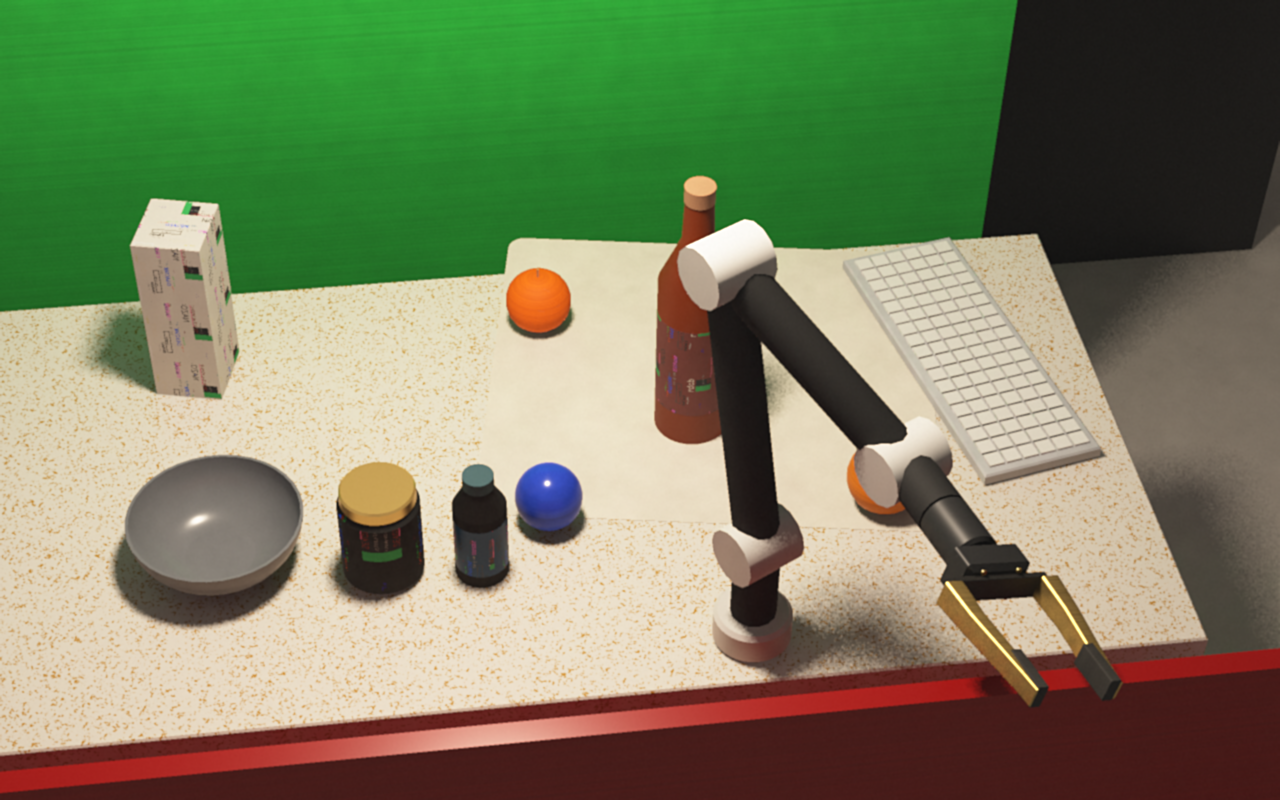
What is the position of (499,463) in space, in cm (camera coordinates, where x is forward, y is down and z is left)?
(224.3, 6.4, 14.1)

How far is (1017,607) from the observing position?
2.112 metres

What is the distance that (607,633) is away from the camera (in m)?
2.081

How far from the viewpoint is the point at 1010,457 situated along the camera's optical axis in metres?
2.235

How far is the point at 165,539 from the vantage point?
214.4cm

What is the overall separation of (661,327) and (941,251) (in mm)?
436

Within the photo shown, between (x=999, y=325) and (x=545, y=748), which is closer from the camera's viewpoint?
(x=545, y=748)

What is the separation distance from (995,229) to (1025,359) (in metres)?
1.185

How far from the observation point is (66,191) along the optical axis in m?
2.571

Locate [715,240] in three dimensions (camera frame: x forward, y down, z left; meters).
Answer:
(1.824, -0.131, -0.062)

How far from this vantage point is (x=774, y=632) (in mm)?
2039

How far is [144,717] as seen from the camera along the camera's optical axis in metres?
2.000

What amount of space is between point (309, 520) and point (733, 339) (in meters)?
0.543

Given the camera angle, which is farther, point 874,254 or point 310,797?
point 874,254

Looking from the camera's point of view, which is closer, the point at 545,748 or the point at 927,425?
the point at 545,748

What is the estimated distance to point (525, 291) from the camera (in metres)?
2.348

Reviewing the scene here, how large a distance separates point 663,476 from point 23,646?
636 millimetres
